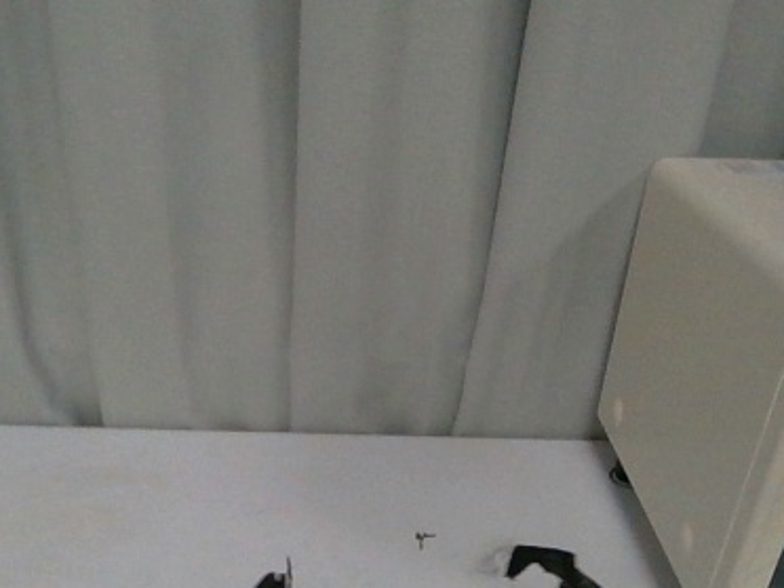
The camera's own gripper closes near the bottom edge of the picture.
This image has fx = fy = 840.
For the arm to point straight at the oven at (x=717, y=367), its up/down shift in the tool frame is 4.7 in down.
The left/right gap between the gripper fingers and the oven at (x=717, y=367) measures 6.9 in to the right.
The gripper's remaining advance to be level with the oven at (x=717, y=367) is 11.1 in.
